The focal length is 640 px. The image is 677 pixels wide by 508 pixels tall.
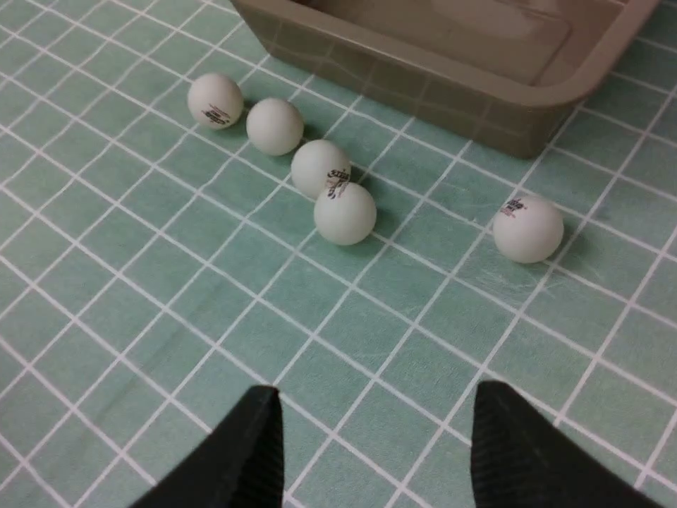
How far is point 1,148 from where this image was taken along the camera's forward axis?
21.23 inches

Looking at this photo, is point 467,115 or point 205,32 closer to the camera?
point 467,115

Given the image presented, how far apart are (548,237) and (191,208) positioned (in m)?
0.249

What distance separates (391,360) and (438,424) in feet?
0.151

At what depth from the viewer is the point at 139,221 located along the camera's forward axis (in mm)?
468

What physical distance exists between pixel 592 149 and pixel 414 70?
0.459 feet

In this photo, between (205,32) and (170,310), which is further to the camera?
(205,32)

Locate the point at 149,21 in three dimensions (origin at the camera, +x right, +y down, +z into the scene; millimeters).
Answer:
(-171, -212, 594)

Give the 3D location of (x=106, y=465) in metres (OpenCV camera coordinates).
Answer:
(-0.135, 0.123, 0.375)

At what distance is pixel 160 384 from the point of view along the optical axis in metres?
0.396

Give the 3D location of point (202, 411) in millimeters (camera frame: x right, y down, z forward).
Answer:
(-81, 94, 381)

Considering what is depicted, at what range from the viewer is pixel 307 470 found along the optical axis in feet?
1.150

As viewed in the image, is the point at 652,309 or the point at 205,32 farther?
the point at 205,32

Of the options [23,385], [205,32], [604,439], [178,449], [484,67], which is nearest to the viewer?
[604,439]

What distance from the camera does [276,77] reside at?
0.521 metres

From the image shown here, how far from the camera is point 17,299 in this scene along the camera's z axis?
0.451 m

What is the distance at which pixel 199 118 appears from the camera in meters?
0.489

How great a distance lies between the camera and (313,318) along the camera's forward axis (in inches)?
15.69

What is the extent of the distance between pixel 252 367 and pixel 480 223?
170 millimetres

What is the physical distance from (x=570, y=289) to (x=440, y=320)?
79 millimetres

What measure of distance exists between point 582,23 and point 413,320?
0.271 metres

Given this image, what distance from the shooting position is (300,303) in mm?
406

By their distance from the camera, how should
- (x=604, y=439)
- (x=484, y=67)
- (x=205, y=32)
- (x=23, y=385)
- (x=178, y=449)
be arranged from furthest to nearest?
(x=205, y=32), (x=484, y=67), (x=23, y=385), (x=178, y=449), (x=604, y=439)
